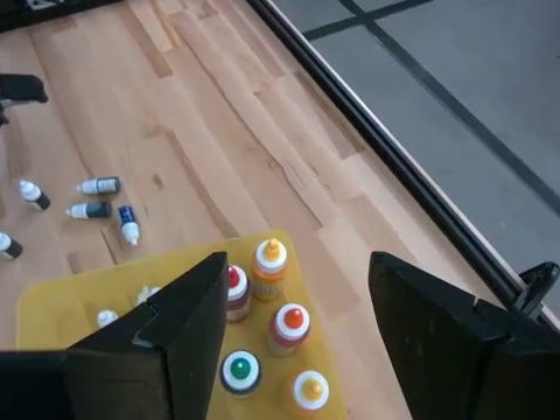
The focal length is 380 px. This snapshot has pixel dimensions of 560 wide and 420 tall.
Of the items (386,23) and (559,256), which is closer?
(559,256)

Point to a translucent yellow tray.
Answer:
(63, 306)

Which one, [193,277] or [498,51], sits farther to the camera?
[498,51]

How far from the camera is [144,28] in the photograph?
606 mm

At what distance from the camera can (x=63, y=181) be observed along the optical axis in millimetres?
461

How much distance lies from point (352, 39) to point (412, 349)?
2.098 metres

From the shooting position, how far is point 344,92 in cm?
55.6

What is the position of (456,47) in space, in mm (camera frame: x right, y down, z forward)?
(924, -852, 1993)

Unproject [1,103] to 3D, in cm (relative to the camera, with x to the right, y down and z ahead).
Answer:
(-30.5, -11.7, 40.4)

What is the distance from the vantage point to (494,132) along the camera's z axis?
173.5cm

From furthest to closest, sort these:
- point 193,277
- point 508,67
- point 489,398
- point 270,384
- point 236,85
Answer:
point 508,67
point 236,85
point 270,384
point 193,277
point 489,398

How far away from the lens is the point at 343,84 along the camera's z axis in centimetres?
56.3

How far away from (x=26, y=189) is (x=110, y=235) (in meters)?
0.101

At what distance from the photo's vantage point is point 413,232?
0.471m

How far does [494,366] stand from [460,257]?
439mm

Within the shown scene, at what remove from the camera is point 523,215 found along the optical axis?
1.541m

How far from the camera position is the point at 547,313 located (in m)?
0.413

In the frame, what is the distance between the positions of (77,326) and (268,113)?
1.171ft
